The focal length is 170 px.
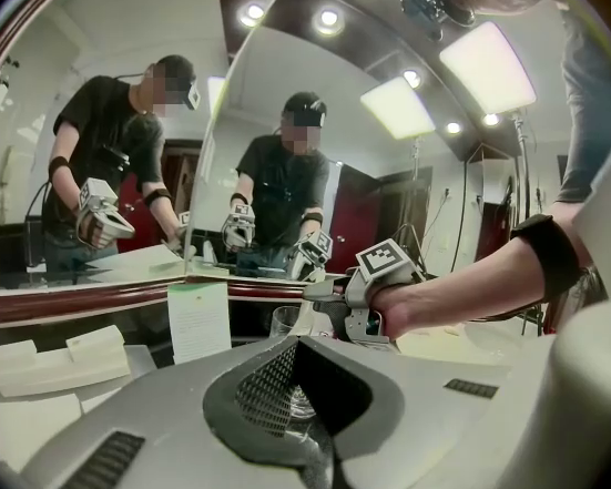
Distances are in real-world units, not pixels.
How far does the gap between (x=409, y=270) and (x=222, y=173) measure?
1.732m

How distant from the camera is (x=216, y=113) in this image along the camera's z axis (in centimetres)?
24.1

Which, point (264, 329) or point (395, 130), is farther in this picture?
point (395, 130)

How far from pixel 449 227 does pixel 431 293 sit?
61.80 inches

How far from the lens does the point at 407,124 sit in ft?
2.737

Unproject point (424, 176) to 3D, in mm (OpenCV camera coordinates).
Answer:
(1278, -733, 1544)

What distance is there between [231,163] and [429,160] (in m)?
2.067

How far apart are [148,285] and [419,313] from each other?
1.294 feet

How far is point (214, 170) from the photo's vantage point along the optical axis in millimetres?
1422

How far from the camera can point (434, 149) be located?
1.340 metres

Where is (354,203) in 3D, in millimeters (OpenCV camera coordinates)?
(590, -497, 1966)

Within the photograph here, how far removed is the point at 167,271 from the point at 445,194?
197.9 centimetres

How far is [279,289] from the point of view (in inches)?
12.92

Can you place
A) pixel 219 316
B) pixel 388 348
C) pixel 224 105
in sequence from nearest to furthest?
pixel 388 348 < pixel 219 316 < pixel 224 105

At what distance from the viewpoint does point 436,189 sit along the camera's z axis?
4.616 ft

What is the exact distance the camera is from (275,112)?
56.20 inches

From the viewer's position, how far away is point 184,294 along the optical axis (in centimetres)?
20.2

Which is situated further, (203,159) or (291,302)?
(291,302)

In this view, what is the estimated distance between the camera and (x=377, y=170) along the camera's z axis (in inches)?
82.60

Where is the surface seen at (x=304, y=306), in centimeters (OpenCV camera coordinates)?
(-0.2, 13.5, 34.8)

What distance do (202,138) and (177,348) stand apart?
7.913 ft

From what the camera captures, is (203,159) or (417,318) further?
(203,159)

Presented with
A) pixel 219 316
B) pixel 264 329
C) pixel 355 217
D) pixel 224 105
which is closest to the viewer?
pixel 219 316
